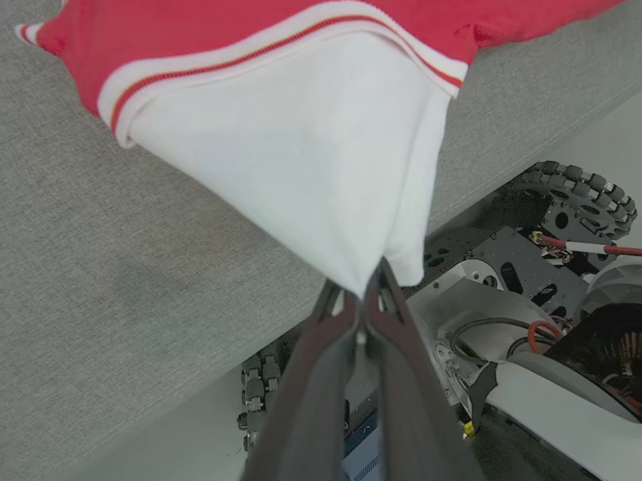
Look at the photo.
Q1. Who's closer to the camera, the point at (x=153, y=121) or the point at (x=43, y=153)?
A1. I'd say the point at (x=153, y=121).

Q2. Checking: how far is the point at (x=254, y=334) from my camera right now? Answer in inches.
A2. 10 in, roughly.

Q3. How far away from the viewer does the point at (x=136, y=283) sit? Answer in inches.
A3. Somewhere near 9 in.

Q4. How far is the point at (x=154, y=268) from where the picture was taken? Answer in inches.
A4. 9 in, roughly.

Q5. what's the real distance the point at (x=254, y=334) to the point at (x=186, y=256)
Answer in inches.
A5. 3 in

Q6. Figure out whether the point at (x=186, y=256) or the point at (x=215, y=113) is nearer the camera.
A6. Should be the point at (x=215, y=113).

